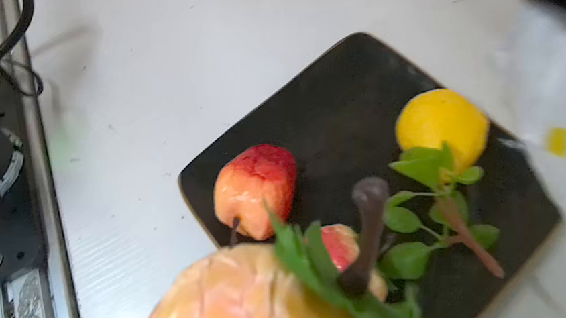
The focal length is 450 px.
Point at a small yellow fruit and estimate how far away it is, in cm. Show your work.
Position in the image: (440, 118)
Opposite edges: (436, 147), (456, 92)
Apparent span = sqrt((456 - 436)^2 + (147 - 92)^2) = 59 px
Actual span ≈ 3.9 cm
Distance = focal length * actual span / apparent span = 450 * 3.9 / 59 = 29.7 cm
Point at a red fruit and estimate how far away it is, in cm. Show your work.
Position in the image: (257, 179)
Opposite edges: (216, 182), (292, 198)
Apparent span = sqrt((292 - 216)^2 + (198 - 182)^2) = 78 px
Actual span ≈ 5.1 cm
Distance = focal length * actual span / apparent span = 450 * 5.1 / 78 = 29.4 cm
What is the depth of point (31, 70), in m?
0.45
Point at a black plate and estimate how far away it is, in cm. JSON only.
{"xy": [328, 115], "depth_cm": 35.9}
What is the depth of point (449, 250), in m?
0.29
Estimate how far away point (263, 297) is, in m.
0.07
